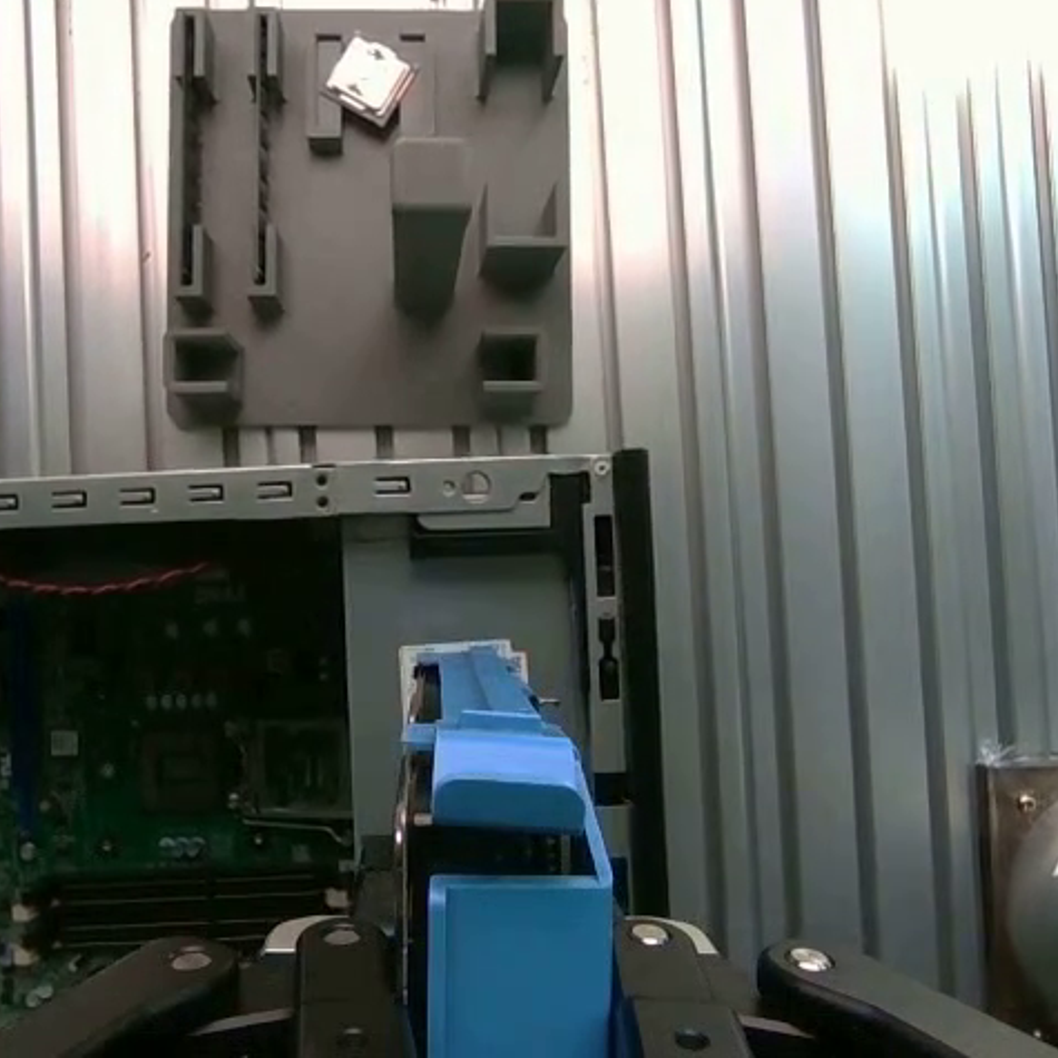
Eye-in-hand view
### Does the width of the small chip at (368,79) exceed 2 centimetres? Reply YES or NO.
YES

